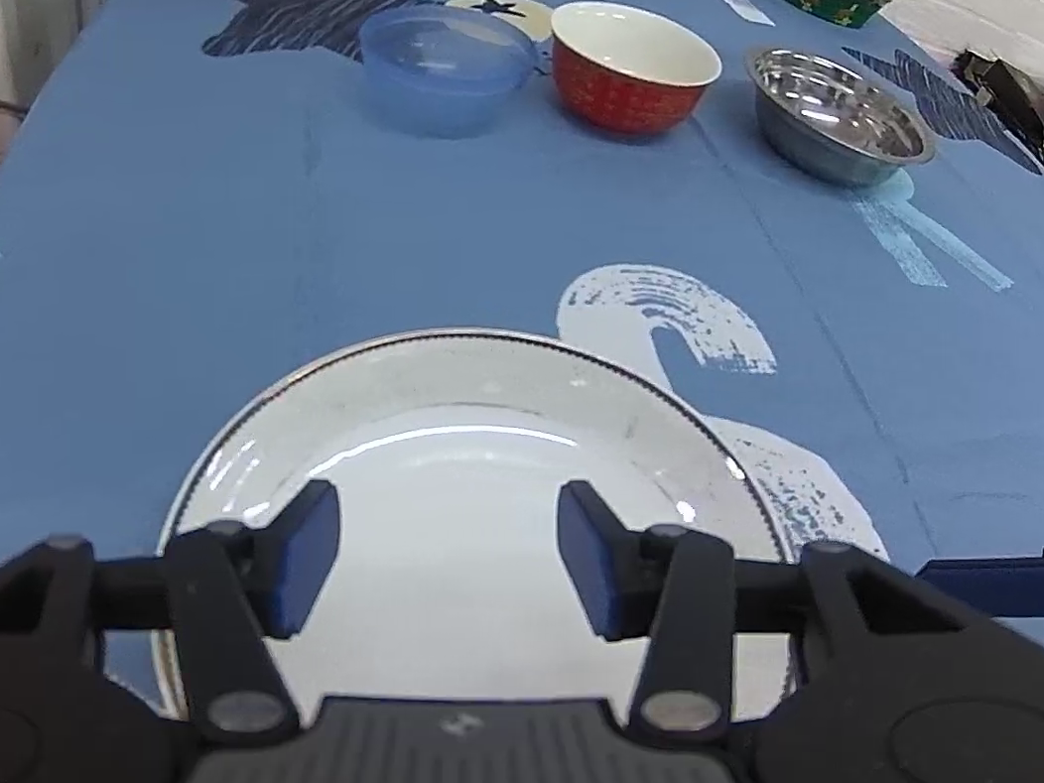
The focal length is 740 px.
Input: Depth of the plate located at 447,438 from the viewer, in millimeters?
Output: Roughly 243 mm from the viewpoint.
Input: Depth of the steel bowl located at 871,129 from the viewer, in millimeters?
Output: Roughly 472 mm from the viewpoint.
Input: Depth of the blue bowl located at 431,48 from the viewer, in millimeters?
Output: Roughly 437 mm from the viewpoint.
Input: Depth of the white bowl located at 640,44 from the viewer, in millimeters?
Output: Roughly 463 mm from the viewpoint.
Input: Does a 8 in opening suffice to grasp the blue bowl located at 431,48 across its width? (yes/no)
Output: Yes
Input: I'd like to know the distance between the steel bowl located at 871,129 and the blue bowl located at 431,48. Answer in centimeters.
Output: ~32.1 cm
